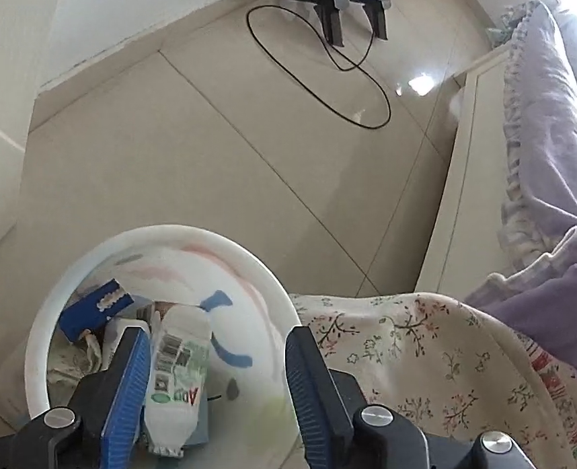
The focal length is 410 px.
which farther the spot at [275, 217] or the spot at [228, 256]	the spot at [275, 217]
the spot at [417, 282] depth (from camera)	838 millimeters
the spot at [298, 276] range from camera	714 millimeters
